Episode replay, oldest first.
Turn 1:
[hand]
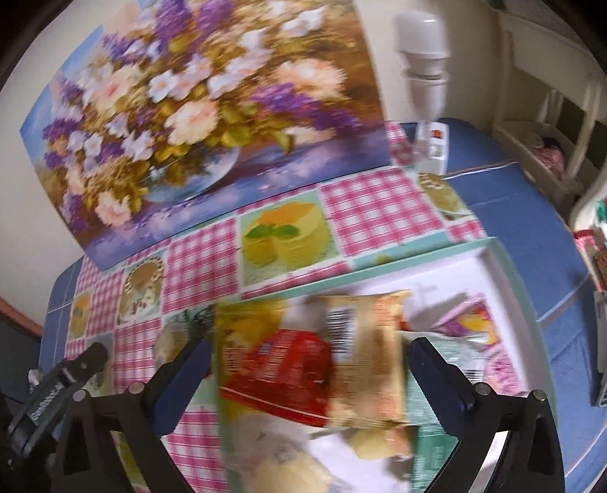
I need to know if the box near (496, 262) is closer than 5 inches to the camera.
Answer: no
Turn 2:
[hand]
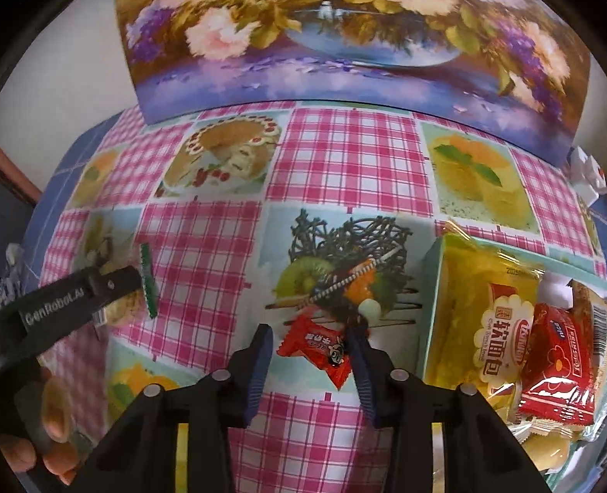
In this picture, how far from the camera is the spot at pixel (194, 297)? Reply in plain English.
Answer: In camera coordinates, the spot at pixel (194, 297) has a depth of 5.8 inches.
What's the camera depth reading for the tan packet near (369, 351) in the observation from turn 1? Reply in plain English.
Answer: The tan packet near (369, 351) in the observation from turn 1 has a depth from the camera of 5.0 inches.
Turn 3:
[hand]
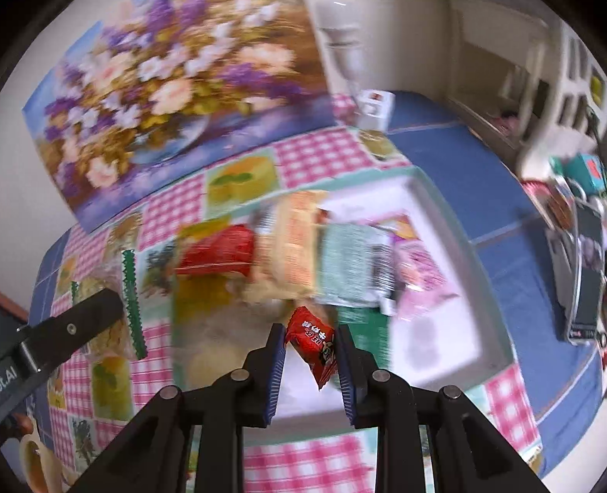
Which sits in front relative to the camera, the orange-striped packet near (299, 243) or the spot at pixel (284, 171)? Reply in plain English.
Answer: Weighing the orange-striped packet near (299, 243) against the spot at pixel (284, 171) for camera distance, the nearer is the orange-striped packet near (299, 243).
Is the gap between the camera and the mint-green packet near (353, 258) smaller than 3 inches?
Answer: no
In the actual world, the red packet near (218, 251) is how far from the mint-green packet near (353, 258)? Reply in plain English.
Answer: Going straight from the red packet near (218, 251) to the mint-green packet near (353, 258) covers 4.2 inches.
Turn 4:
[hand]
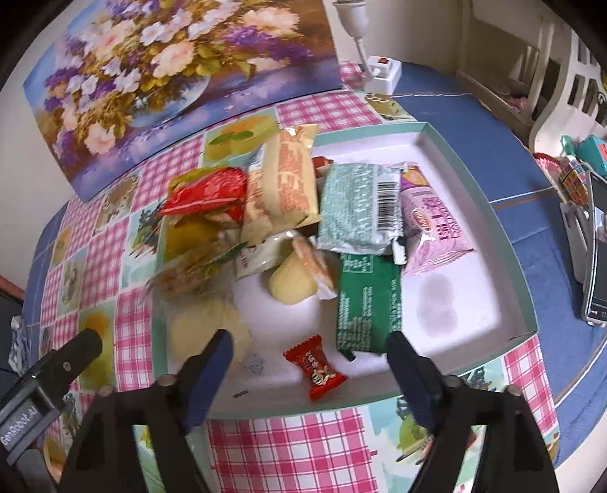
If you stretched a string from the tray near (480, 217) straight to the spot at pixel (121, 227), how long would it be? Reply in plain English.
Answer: Between the tray near (480, 217) and the spot at pixel (121, 227), the distance is 17.3 inches.
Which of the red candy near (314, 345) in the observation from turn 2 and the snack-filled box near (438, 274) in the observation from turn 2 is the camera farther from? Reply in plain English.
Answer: Comparing the red candy near (314, 345) in the observation from turn 2 with the snack-filled box near (438, 274) in the observation from turn 2, the object at greater depth is the red candy.
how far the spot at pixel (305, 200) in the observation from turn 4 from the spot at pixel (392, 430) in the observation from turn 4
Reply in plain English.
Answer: The real-world distance between the spot at pixel (305, 200) in the observation from turn 4 and the spot at pixel (392, 430) in the observation from turn 4 is approximately 6.7 inches.
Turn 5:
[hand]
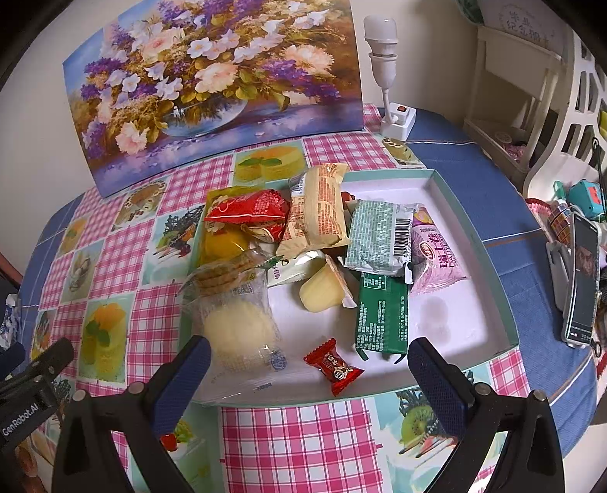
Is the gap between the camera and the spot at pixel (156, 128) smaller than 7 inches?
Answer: no
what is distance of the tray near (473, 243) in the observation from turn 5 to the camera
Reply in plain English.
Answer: The tray near (473, 243) in the observation from turn 5 sits 8.0 inches from the camera.
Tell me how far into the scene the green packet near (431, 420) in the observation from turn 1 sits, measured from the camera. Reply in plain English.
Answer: In camera coordinates, the green packet near (431, 420) in the observation from turn 1 has a depth of 4.2 inches.
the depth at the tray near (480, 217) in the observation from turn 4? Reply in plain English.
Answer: From the lens, the tray near (480, 217) in the observation from turn 4 is about 6.5 inches away.
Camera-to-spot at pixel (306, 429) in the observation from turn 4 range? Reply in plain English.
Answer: The spot at pixel (306, 429) in the observation from turn 4 sits 5.1 inches from the camera.
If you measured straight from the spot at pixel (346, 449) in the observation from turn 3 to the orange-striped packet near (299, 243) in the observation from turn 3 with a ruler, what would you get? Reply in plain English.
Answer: The direct distance between the spot at pixel (346, 449) in the observation from turn 3 and the orange-striped packet near (299, 243) in the observation from turn 3 works out to 7.1 inches.
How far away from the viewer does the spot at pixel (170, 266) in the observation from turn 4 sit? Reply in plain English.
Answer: The estimated depth of the spot at pixel (170, 266) in the observation from turn 4 from the camera is 5.9 inches.
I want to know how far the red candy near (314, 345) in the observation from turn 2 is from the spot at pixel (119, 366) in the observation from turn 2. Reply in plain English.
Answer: A string stretched from the red candy near (314, 345) in the observation from turn 2 to the spot at pixel (119, 366) in the observation from turn 2 would measure 6.3 inches.
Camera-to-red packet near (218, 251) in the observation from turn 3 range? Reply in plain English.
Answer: The scene depth at the red packet near (218, 251) in the observation from turn 3 is 7.2 inches.
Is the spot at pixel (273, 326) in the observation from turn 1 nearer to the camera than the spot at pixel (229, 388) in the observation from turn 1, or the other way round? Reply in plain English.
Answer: Of the two, the spot at pixel (229, 388) in the observation from turn 1 and the spot at pixel (273, 326) in the observation from turn 1, the one nearest the camera is the spot at pixel (229, 388) in the observation from turn 1.
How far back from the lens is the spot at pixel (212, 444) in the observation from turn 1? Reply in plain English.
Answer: The estimated depth of the spot at pixel (212, 444) in the observation from turn 1 from the camera is 6.3 inches.
